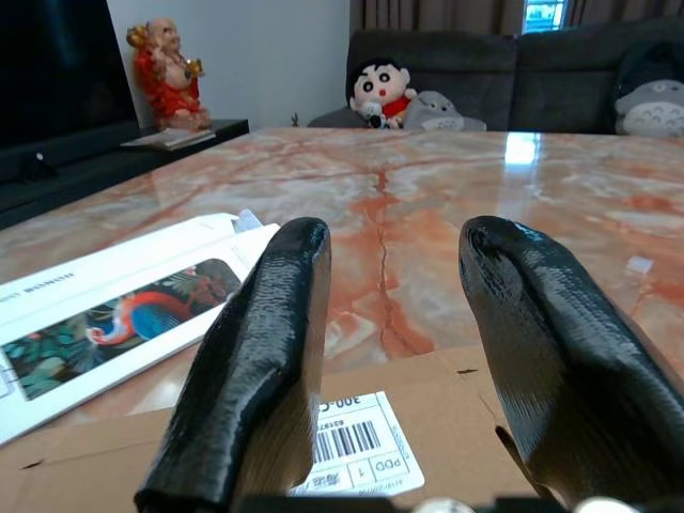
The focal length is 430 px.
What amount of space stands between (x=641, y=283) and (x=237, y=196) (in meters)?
0.420

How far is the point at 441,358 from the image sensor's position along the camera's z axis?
23.8 centimetres

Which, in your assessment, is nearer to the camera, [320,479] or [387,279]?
[320,479]

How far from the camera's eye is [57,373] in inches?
9.18

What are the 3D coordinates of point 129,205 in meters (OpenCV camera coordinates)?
(-0.251, -0.050, 0.527)

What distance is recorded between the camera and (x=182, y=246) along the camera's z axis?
1.045ft

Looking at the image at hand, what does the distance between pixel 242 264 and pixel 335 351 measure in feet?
0.339

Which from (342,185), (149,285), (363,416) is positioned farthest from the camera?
(342,185)

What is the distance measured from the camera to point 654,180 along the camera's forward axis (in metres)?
0.512

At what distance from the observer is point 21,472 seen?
18.4cm

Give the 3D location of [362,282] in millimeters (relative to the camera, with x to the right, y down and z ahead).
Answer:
(20, 27, 326)

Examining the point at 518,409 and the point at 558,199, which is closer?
the point at 518,409

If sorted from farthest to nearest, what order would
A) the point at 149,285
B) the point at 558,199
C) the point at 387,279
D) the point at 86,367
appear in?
the point at 558,199, the point at 387,279, the point at 149,285, the point at 86,367

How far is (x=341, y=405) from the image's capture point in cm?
20.8

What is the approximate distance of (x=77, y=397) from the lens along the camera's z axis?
22.9 centimetres

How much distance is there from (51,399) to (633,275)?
1.265ft

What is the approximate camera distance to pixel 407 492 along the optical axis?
0.166 metres

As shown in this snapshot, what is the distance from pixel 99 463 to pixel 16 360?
0.294 ft

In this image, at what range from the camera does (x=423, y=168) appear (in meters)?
0.601

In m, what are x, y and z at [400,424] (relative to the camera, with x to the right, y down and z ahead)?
(0.029, 0.081, 0.195)

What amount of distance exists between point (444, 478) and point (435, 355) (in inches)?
3.09

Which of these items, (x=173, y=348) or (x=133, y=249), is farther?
(x=133, y=249)

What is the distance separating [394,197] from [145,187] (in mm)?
343
